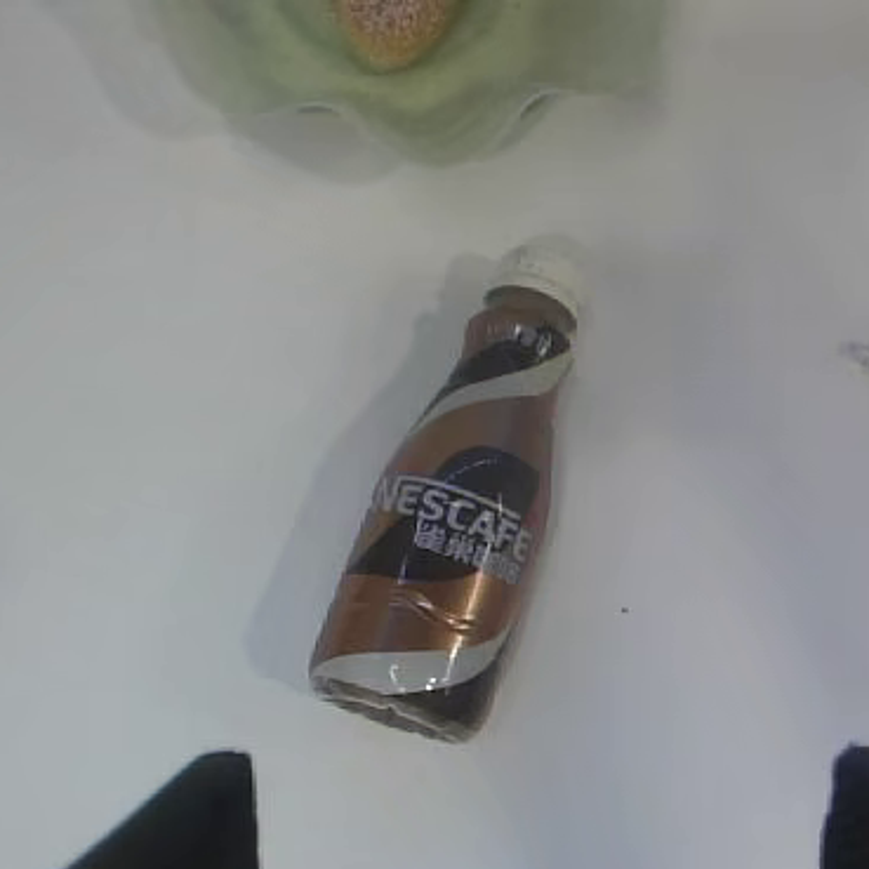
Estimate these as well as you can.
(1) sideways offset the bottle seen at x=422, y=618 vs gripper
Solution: Probably 3.3 cm to the left.
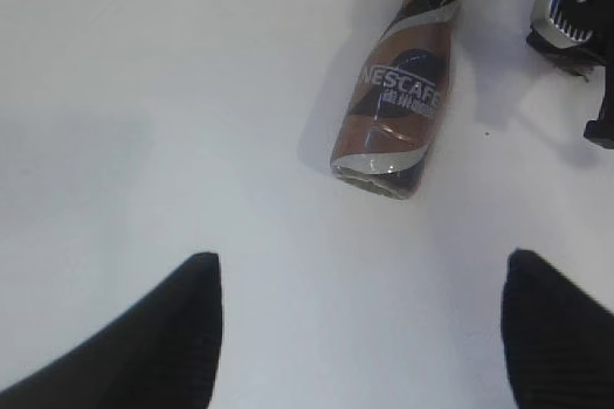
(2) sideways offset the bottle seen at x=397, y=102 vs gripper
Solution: Probably 2.2 cm to the right.
